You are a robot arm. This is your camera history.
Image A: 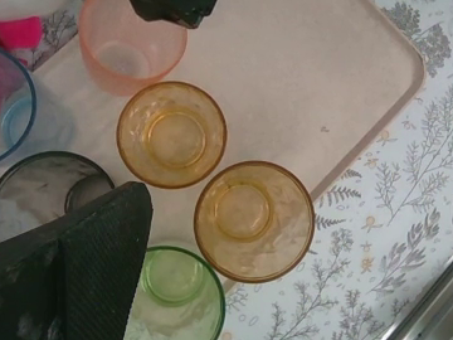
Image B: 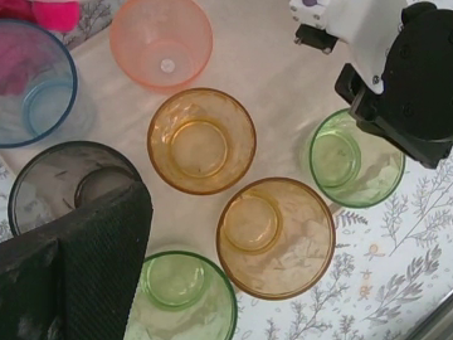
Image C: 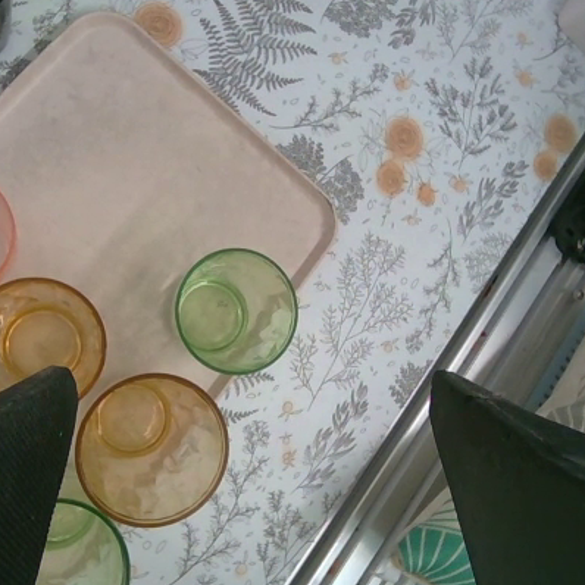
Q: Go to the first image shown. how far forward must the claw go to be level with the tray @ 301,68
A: 28.8 centimeters
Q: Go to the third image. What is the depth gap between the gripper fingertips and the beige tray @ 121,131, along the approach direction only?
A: 31.6 centimeters
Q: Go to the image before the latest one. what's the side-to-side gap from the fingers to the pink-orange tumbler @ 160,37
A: 13.2 centimeters left
